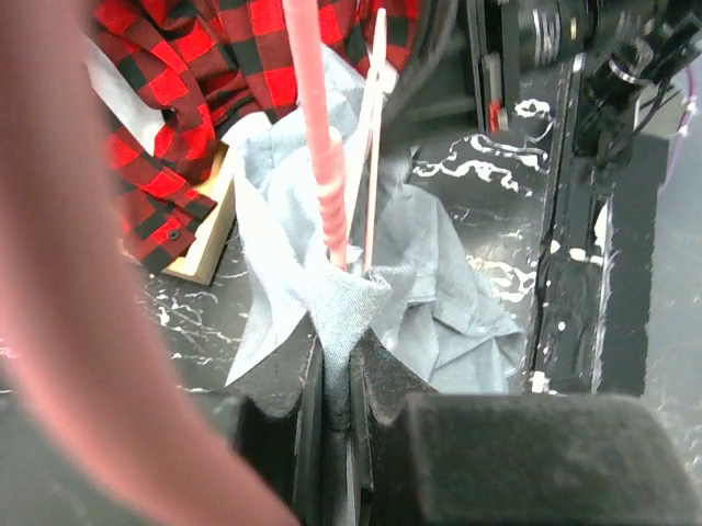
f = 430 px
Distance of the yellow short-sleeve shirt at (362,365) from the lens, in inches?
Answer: not in view
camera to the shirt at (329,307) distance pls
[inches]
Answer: 4.1
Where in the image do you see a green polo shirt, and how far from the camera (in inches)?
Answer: no green polo shirt visible
